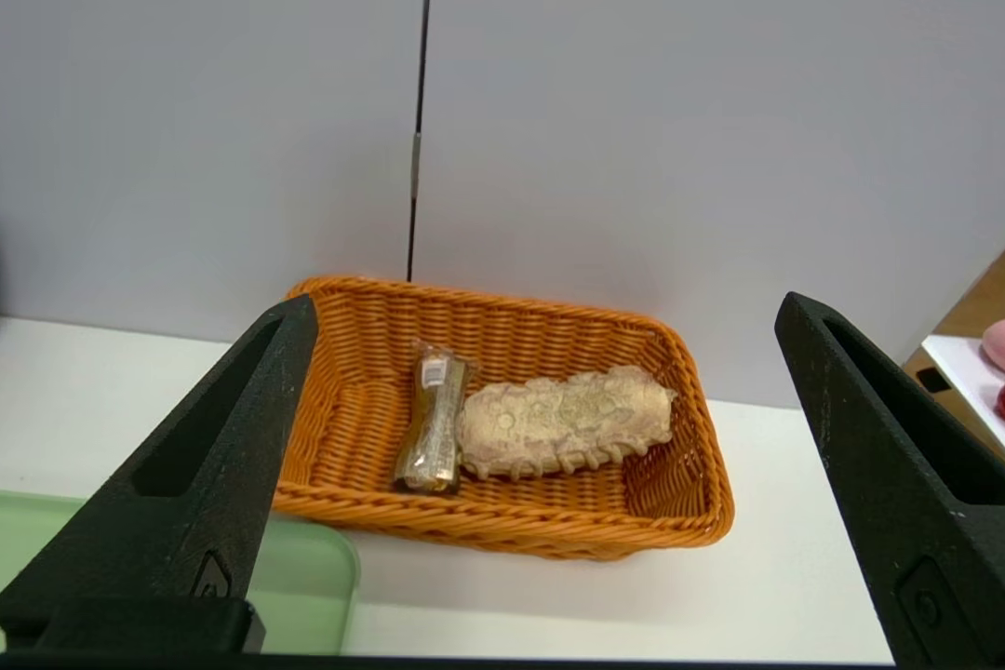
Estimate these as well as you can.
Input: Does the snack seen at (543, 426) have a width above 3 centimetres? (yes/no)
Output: yes
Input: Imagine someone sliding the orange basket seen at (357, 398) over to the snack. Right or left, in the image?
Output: right
